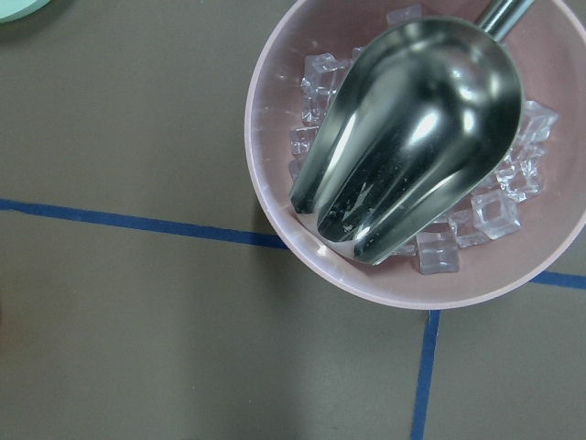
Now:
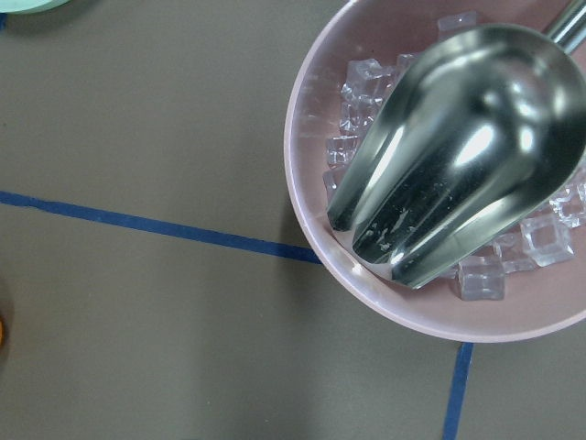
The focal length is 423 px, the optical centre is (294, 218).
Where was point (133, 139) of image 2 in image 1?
[107, 140]
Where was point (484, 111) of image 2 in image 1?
[430, 96]
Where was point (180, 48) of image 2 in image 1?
[149, 50]
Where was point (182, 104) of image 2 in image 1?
[153, 105]
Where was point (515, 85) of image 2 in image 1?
[455, 72]
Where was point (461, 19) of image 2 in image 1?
[407, 13]
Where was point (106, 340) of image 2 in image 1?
[92, 334]
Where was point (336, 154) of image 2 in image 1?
[299, 144]
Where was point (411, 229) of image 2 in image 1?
[371, 211]
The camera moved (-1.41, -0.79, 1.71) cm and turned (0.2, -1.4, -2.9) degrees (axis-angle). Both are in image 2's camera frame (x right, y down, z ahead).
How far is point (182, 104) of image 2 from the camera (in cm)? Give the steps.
Same point in image 1: (153, 105)
Lens distortion: small
With the camera's turn undone = (153, 105) rotated by (-0.2, 1.4, 2.9) degrees = (170, 101)
Parallax in x = 170 − 182 = -12 px
Pixels from centre = 170 − 294 = -124 px
Depth = (focal length × move right − pixels from centre × move ahead) ÷ parallax = (423 × (-1.41) − (-124) × 1.71) ÷ (-12) = (-596.43 − (-212.04)) ÷ (-12) = -384.39 ÷ (-12) = 32.0 cm
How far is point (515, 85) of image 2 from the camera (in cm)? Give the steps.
Same point in image 1: (455, 72)
Lens distortion: small
With the camera's turn undone = (455, 72) rotated by (-0.2, 1.4, 2.9) degrees = (474, 81)
Parallax in x = 474 − 515 = -41 px
Pixels from centre = 474 − 294 = 180 px
Depth = (focal length × move right − pixels from centre × move ahead) ÷ parallax = (423 × (-1.41) − 180 × 1.71) ÷ (-41) = (-596.43 − 307.8) ÷ (-41) = -904.23 ÷ (-41) = 22.1 cm
